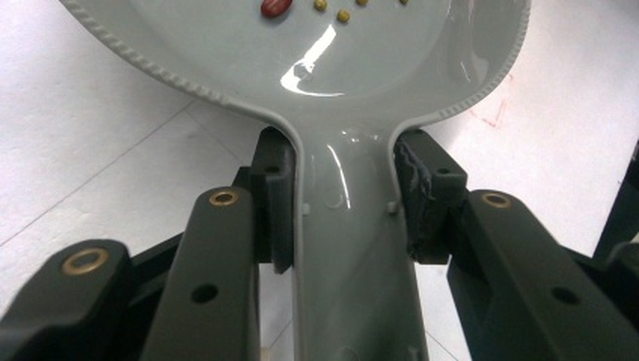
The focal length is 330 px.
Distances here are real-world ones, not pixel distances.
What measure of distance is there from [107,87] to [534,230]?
15.7 centimetres

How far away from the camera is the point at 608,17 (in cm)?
25.0

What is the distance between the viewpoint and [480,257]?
2.62 inches

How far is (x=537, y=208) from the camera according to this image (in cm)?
17.4

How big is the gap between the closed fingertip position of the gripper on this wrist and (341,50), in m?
0.050

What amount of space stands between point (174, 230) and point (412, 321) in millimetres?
93

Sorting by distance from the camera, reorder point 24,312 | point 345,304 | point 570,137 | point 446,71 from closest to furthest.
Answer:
point 24,312
point 345,304
point 446,71
point 570,137

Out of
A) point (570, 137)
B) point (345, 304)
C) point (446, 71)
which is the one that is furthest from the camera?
point (570, 137)

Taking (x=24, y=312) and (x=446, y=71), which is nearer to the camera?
(x=24, y=312)

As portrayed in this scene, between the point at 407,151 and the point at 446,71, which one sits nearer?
the point at 407,151

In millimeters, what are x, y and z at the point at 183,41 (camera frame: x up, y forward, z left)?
(46, 107, 45)

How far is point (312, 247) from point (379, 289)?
0.062 ft

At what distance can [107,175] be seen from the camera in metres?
0.125

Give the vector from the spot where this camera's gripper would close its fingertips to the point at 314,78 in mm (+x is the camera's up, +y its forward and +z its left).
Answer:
(33, 14, 7)

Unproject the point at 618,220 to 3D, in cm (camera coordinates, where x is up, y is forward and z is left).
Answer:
(-2.4, 19.4, -17.9)

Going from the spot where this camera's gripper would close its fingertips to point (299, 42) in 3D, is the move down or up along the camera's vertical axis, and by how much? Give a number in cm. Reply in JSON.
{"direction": "up", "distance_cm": 4.8}

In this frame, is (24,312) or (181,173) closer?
(24,312)

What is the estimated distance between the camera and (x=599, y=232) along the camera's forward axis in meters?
0.180

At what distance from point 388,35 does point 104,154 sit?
0.403 ft

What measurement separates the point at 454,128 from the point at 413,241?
0.378 ft

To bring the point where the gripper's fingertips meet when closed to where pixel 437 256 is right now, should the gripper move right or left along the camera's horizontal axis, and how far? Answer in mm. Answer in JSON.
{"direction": "right", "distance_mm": 25}

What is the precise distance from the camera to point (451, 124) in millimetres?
177

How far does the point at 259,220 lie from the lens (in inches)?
3.14

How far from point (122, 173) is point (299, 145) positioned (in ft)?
0.263

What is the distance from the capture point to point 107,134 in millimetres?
130

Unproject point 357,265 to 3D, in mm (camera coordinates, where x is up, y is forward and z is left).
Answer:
(-21, 81, -9)

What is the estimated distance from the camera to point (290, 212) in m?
0.081
